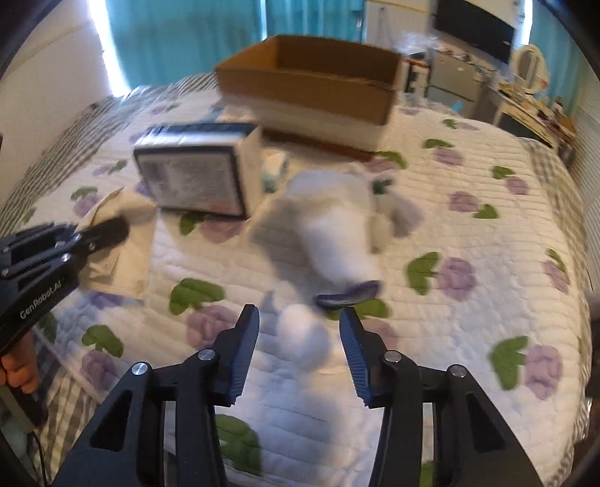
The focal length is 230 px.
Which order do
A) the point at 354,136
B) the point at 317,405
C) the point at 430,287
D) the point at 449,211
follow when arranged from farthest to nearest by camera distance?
1. the point at 354,136
2. the point at 449,211
3. the point at 430,287
4. the point at 317,405

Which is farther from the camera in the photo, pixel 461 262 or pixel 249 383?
pixel 461 262

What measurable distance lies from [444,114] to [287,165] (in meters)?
0.342

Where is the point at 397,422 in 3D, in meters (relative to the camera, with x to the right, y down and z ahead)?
(0.027, 0.047, 0.046)

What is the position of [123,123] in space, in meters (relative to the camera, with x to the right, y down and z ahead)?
(-0.390, -0.285, 0.342)

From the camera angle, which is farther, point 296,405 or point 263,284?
point 263,284

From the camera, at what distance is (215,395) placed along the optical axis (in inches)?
2.44

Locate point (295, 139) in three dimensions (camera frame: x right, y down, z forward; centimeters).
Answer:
(-0.5, -14.6, 27.9)

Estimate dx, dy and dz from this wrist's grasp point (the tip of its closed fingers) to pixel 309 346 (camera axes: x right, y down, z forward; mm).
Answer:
(5, 21, 2)

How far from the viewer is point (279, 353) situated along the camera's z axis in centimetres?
15.2

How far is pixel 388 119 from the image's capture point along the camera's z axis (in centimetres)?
21.2

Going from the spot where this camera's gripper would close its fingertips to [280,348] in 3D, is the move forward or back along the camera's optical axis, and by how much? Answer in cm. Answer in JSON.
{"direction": "forward", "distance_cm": 2.5}

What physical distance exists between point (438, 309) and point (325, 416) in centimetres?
11.9

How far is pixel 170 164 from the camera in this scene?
16.5 centimetres

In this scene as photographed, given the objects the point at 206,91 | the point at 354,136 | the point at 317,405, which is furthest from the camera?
the point at 206,91

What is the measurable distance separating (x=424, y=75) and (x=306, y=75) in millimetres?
1616

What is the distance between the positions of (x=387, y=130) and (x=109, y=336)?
0.437 meters

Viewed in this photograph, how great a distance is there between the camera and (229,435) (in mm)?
108

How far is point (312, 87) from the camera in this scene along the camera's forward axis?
0.652 ft

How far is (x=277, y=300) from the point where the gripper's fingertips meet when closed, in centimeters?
4.5

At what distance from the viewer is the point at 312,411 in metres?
0.122

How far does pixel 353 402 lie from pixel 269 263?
123mm

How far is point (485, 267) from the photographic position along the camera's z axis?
0.546 feet

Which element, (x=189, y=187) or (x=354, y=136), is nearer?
(x=189, y=187)

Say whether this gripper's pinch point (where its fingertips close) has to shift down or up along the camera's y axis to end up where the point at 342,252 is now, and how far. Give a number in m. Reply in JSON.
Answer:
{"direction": "up", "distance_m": 0.036}

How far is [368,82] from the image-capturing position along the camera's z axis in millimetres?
176

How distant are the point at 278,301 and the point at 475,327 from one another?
160 mm
